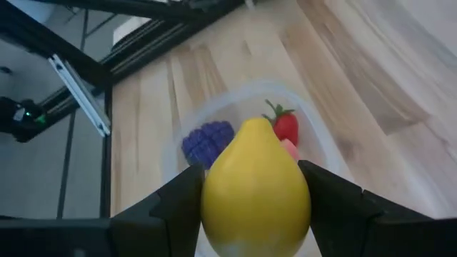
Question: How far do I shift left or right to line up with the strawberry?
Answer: 4.6 cm right

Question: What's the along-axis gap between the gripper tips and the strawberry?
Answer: 12.2 cm

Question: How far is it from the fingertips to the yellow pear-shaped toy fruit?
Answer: 2.9 cm

